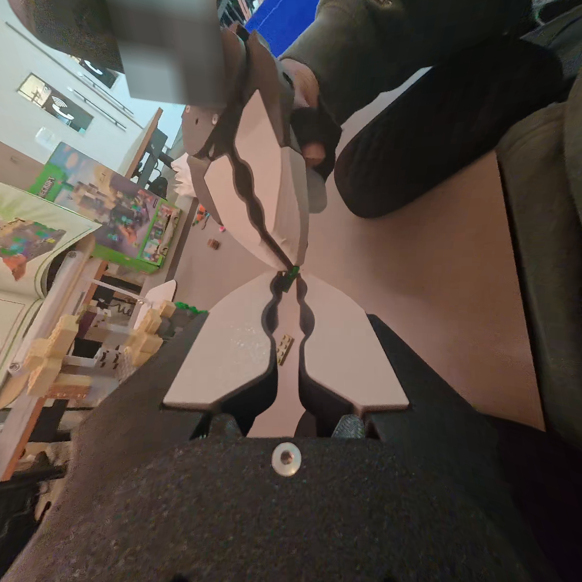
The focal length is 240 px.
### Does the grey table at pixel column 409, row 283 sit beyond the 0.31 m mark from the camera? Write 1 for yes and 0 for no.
0

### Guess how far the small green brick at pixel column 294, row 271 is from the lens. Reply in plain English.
0.128 m from the camera.

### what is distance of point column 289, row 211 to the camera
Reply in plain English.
Around 0.119 m.

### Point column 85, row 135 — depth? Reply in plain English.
Close to 4.006 m.

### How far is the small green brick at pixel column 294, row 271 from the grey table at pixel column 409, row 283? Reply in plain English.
Roughly 0.125 m in a straight line.

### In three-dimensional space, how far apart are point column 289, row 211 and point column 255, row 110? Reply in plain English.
Close to 0.059 m.

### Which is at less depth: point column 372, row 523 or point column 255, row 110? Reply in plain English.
Point column 372, row 523.

